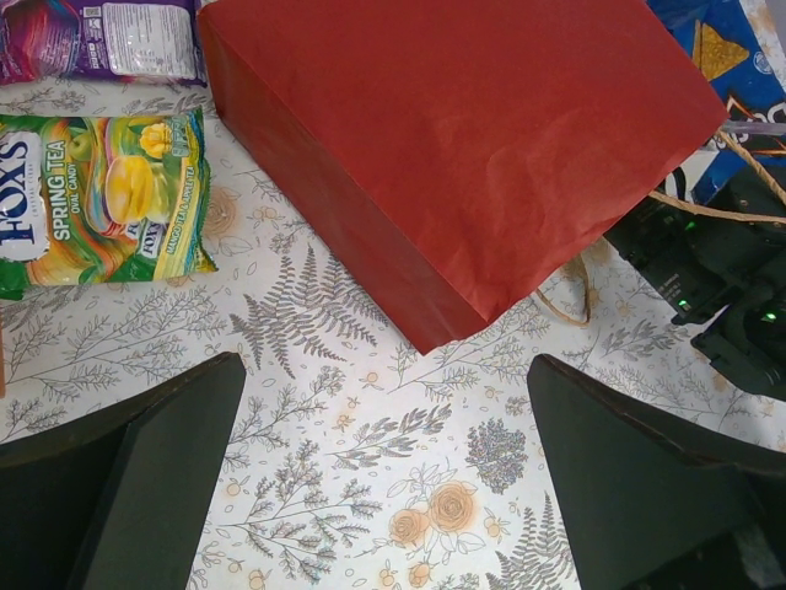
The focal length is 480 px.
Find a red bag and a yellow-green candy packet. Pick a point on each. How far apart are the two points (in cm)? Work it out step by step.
Red bag: at (459, 141), depth ≈ 27.9 cm
Yellow-green candy packet: at (105, 196), depth ≈ 33.5 cm
Difference in the image plane ≈ 24.4 cm
Depth difference = 33.5 − 27.9 = 5.6 cm
Distance = √(difference in the image plane² + depth difference²) = √(24.4² + 5.6²) = 25.0 cm
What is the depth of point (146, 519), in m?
0.092
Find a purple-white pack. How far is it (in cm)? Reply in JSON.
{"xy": [132, 39], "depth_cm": 36.0}
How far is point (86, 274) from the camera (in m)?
0.336
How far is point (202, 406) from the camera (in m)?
0.119
